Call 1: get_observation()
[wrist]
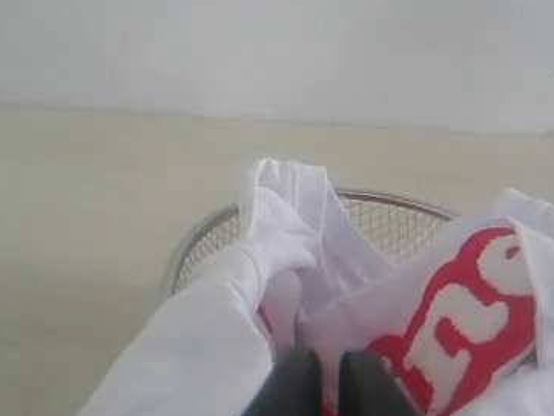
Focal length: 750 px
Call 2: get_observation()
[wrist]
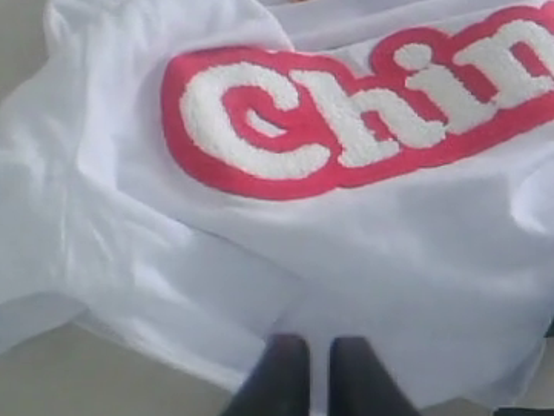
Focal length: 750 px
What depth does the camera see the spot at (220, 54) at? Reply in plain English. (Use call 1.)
The camera is separated from the spot at (220, 54) by 27.1 inches.
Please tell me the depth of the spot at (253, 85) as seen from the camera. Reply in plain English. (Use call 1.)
Measured from the camera, the spot at (253, 85) is 27.7 inches away.
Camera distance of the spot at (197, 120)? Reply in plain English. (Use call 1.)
Seen from the camera, the spot at (197, 120) lies at a depth of 27.9 inches.
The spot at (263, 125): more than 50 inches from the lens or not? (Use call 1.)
No
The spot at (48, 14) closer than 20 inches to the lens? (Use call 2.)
Yes
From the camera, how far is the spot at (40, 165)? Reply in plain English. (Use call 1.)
The distance from the camera to the spot at (40, 165) is 24.0 inches.
